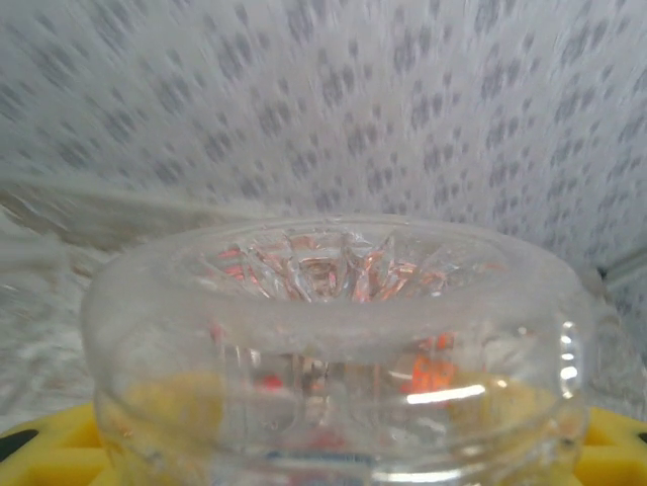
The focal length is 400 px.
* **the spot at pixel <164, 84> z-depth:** 43.4 cm.
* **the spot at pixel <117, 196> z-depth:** 53.6 cm.
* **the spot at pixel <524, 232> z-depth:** 72.3 cm.
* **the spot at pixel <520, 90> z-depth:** 46.7 cm.
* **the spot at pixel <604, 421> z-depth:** 6.5 cm.
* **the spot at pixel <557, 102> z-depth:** 48.4 cm.
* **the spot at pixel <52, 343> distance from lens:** 41.6 cm.
